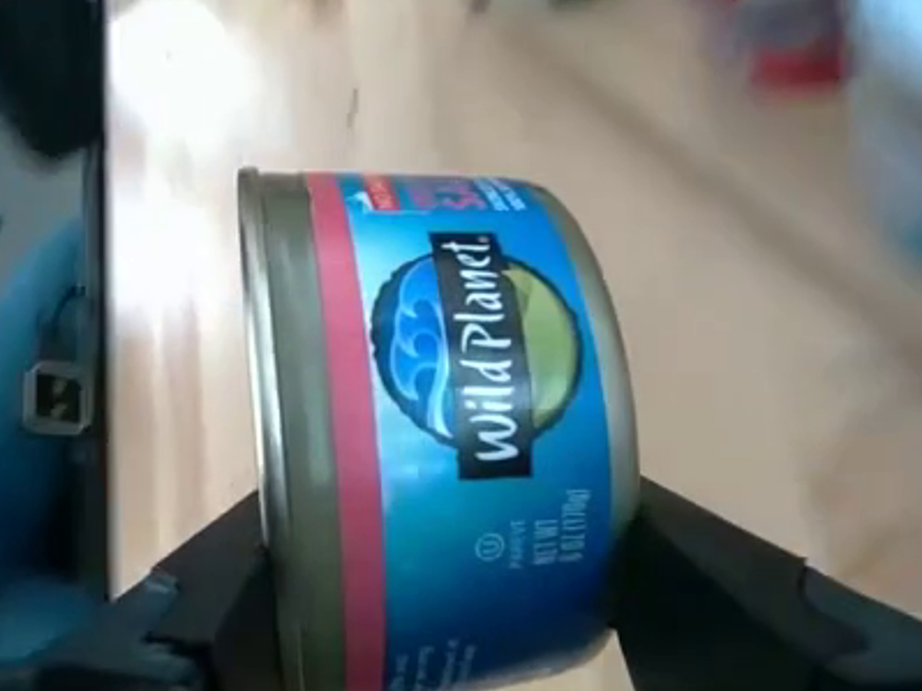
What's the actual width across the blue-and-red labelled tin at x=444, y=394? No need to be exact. 44 millimeters
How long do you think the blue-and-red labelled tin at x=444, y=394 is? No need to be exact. 66 millimeters
